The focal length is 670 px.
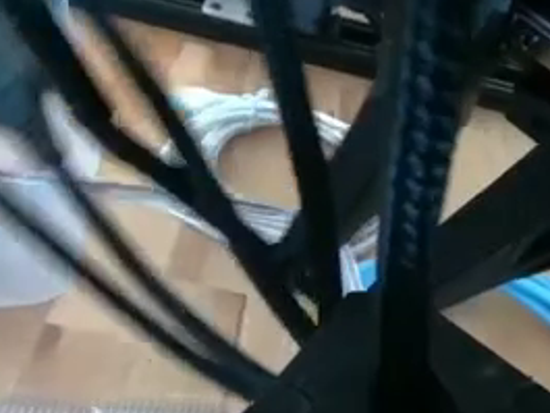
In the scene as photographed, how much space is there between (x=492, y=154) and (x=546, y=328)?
184 millimetres

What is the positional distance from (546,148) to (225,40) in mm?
473

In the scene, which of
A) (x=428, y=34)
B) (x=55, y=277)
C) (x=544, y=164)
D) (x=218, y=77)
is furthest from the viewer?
(x=218, y=77)

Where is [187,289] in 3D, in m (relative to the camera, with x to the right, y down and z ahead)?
(-0.044, 0.042, 0.347)

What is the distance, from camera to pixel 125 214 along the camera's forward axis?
380 millimetres

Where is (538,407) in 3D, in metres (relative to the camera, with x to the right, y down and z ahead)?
(0.027, 0.021, 0.067)

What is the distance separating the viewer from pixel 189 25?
1.861 ft

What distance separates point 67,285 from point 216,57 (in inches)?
10.92

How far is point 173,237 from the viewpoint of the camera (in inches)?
14.74

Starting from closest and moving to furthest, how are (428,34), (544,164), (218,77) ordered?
(428,34) < (544,164) < (218,77)

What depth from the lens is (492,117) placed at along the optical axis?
573 mm

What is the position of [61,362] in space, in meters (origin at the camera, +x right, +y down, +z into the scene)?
(-0.092, 0.067, 0.298)

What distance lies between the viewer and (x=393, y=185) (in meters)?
0.072

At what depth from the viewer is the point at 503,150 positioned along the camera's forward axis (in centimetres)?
53.0

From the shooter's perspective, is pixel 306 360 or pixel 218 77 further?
pixel 218 77

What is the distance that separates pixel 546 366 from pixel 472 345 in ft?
0.996

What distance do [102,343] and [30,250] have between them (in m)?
0.053

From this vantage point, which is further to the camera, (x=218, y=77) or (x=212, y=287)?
(x=218, y=77)

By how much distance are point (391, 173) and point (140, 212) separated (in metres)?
0.325

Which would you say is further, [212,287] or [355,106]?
[355,106]

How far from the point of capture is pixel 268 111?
1.562 ft

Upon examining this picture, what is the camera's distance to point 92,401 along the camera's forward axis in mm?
286

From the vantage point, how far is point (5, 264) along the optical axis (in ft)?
0.987
